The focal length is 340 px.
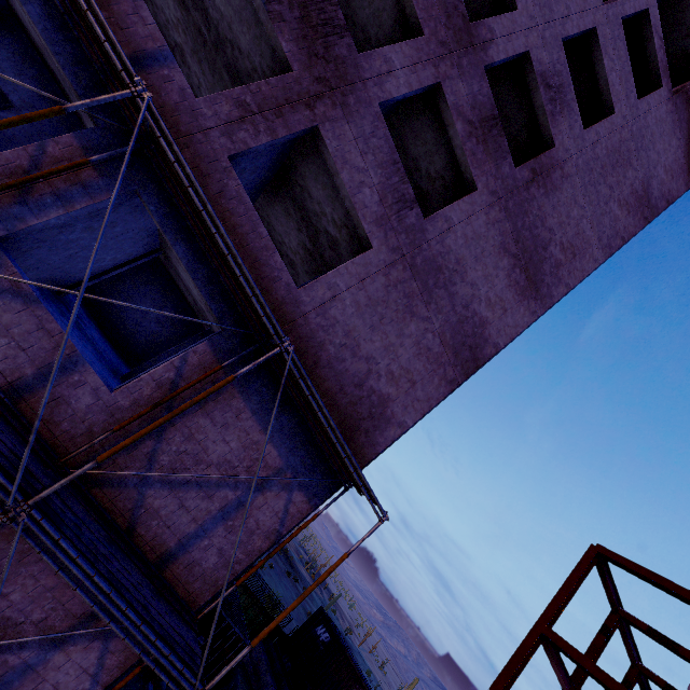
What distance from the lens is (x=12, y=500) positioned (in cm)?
420

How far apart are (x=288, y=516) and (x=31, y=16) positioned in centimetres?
996

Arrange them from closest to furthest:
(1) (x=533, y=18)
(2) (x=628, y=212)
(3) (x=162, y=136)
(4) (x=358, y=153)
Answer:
(3) (x=162, y=136)
(4) (x=358, y=153)
(1) (x=533, y=18)
(2) (x=628, y=212)

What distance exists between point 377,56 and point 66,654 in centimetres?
1362

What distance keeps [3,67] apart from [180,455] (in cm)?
1422

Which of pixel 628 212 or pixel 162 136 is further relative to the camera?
pixel 628 212

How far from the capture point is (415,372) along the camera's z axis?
9141 mm

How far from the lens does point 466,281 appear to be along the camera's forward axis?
9.80 metres

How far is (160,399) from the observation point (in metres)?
6.46

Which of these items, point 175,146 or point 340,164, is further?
point 340,164

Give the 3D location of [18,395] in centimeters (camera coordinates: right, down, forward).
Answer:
(-524, 80, 554)

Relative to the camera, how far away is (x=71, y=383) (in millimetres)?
5840

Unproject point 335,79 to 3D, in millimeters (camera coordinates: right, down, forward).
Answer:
(-205, -5946, 7719)

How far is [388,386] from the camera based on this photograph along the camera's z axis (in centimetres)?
877

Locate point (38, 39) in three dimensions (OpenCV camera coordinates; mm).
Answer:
(-8384, -8354, 9430)

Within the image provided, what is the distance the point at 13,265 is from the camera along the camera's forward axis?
214 inches

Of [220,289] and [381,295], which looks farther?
[381,295]

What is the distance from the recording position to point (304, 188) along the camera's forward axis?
10.4 m

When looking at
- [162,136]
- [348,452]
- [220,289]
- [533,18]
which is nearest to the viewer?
[162,136]

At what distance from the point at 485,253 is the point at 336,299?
5.05 metres

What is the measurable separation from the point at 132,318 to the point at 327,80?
13.9m

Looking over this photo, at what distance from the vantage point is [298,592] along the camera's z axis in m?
78.2

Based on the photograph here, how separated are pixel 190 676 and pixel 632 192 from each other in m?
19.4
